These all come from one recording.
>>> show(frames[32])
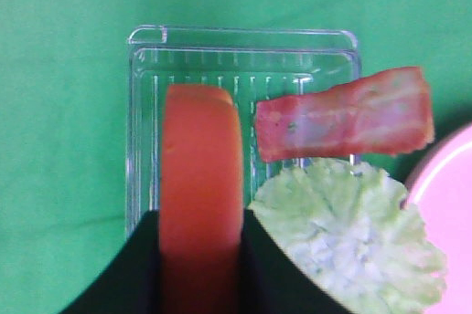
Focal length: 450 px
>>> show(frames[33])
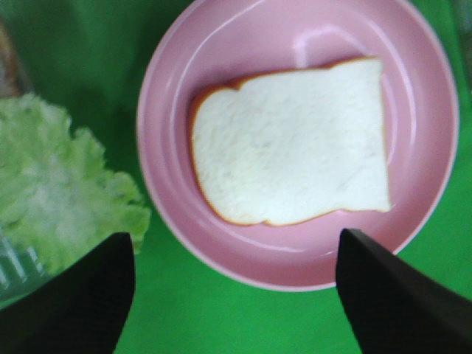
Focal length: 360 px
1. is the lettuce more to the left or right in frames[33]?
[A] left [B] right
A
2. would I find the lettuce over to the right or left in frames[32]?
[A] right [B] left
A
